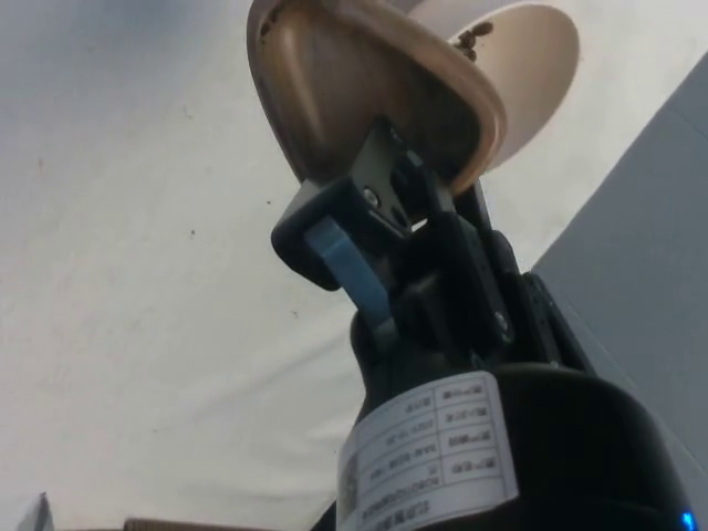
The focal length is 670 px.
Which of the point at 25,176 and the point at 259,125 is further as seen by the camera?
the point at 259,125

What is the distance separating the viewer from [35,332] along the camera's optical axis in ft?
1.34

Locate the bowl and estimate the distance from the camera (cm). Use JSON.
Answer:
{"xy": [520, 66], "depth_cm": 39.4}

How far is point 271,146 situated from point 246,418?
339 mm

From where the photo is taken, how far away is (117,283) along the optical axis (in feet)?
1.34

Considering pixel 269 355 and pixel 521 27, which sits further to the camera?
pixel 269 355

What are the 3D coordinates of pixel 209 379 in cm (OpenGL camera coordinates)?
(-12.0, -8.4, -55.3)

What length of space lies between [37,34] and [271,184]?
0.16 metres

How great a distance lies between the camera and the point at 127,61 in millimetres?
301

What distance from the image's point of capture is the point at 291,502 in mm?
923

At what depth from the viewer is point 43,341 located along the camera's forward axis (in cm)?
41.8

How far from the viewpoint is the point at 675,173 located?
3.061ft

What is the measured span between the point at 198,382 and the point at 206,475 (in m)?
0.20

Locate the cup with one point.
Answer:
(365,93)

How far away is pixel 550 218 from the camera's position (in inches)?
24.05

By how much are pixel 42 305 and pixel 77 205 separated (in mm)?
80

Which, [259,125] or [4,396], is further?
[4,396]

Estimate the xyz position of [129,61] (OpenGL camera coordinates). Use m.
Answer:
(-0.100, 0.096, -0.301)

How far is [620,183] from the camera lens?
99.0cm
